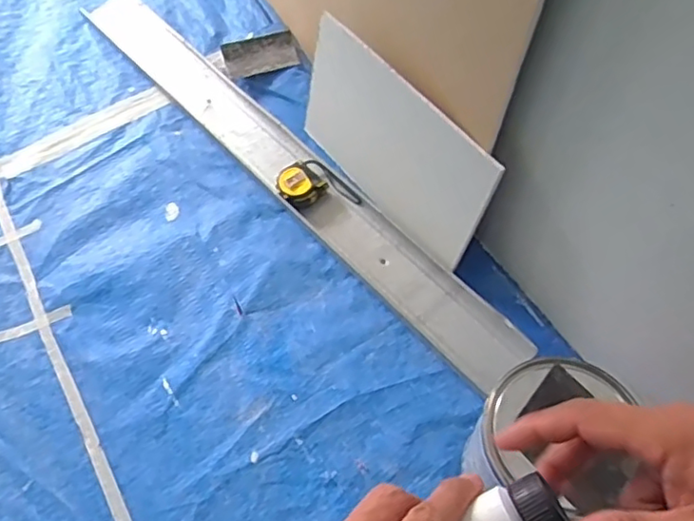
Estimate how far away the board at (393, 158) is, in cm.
91.3
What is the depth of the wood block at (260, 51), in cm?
113.6
